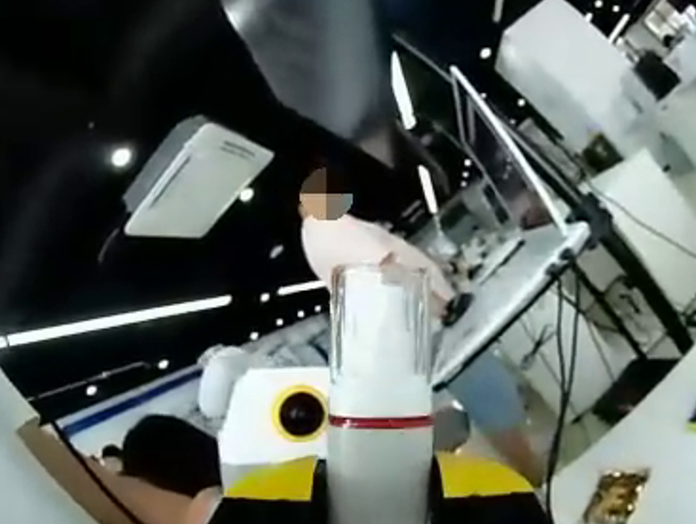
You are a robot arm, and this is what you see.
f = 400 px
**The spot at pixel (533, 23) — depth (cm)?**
363.5cm.

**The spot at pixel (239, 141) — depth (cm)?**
Its depth is about 249.3cm.

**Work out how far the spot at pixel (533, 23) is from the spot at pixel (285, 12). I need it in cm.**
Best guess: 447.7cm.

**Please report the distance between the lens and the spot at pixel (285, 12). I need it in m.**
Roughly 0.514m.

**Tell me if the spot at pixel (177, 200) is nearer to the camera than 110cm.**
no

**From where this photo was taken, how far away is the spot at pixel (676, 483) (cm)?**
Estimated at 20.1cm.

